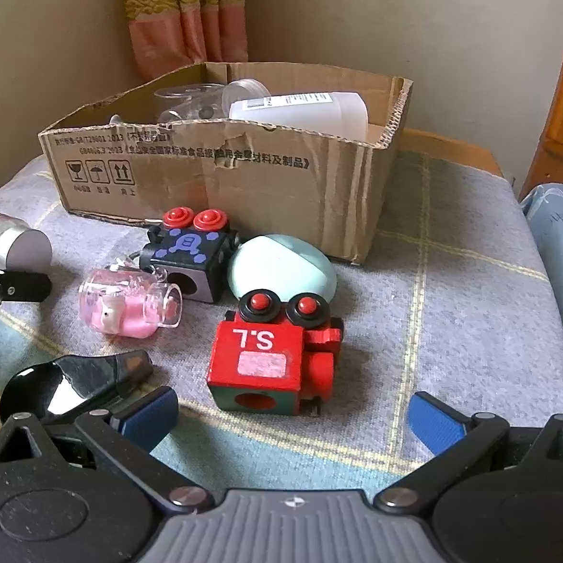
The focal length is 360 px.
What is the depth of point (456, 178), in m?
0.30
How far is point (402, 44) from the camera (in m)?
0.64
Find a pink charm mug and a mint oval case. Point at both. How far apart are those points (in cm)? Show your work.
Pink charm mug: pixel (129, 309), depth ≈ 15.7 cm
Mint oval case: pixel (282, 268), depth ≈ 17.6 cm
Offset across the image ≈ 7.5 cm
Depth offset = 17.6 - 15.7 = 1.9 cm
Straight-line distance = √(offset across the image² + depth offset²) = √(7.5² + 1.9²) = 7.7 cm
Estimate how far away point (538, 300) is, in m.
0.20
